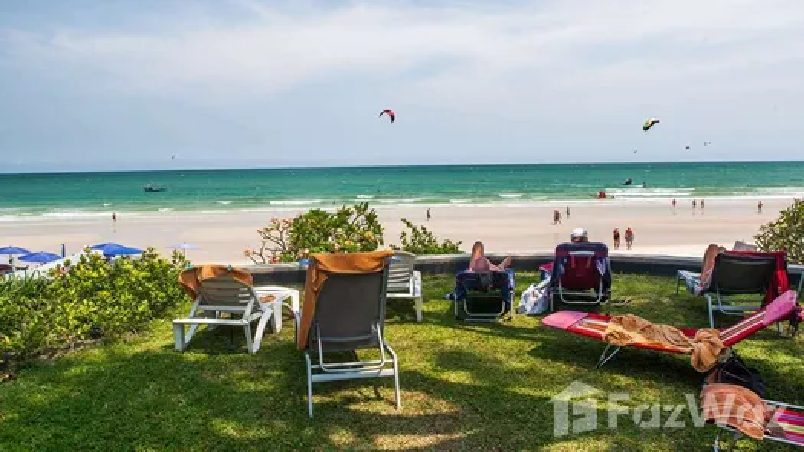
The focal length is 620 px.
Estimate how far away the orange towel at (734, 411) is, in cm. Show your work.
Endpoints: (700, 394), (766, 419)
True size ~ 36.2 cm
Apparent size = sqrt((766 - 700)**2 + (419 - 394)**2) = 71 px
Depth = focal length * true size / apparent size = 620 * 36.2 / 71 = 316.1 cm
